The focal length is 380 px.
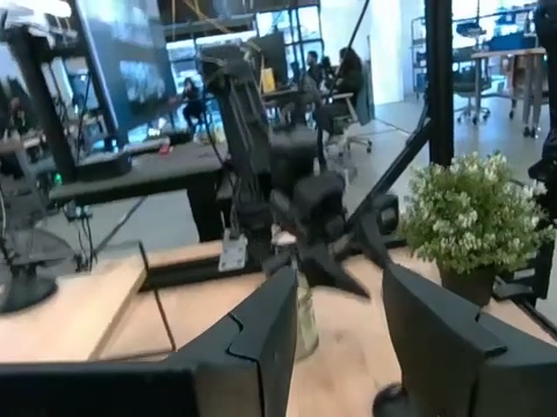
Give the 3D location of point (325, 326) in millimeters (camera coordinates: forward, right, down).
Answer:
(543, 69, 172)

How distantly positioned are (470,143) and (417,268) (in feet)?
12.69

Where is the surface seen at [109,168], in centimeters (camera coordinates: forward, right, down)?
(104.6, -45.6, -10.8)

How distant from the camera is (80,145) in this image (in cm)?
104.9

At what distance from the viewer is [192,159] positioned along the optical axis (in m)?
1.12

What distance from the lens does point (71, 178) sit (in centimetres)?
105.5

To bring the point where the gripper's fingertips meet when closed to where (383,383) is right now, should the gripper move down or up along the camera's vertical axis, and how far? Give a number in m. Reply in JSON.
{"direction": "down", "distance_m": 0.185}

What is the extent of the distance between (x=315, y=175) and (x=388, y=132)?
446.2 cm

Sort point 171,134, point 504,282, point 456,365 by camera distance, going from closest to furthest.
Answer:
1. point 456,365
2. point 504,282
3. point 171,134

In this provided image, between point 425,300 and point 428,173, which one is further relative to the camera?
point 428,173

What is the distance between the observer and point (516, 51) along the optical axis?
4267 mm

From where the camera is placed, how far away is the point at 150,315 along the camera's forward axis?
0.64 m

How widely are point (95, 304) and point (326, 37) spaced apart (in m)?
4.38

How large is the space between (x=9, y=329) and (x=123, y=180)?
678 mm

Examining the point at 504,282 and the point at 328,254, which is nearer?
the point at 328,254

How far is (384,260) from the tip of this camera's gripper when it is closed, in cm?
31.1

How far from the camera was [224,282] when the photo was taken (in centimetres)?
70.9

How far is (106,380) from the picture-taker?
0.04m

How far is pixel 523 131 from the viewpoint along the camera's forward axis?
4035mm

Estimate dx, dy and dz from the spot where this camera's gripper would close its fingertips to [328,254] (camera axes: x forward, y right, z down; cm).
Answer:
(30.2, 3.9, 3.0)

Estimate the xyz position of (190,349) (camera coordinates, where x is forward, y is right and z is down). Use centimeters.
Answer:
(6.2, -1.4, 2.3)

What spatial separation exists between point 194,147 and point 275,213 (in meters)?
0.86

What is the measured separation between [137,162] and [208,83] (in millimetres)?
670

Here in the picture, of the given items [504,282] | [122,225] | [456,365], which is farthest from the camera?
[122,225]

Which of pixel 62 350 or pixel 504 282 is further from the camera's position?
pixel 504 282

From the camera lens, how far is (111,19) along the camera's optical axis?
96.2 centimetres

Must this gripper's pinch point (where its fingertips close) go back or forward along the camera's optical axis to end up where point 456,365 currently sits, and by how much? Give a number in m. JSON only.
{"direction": "back", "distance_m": 0.046}
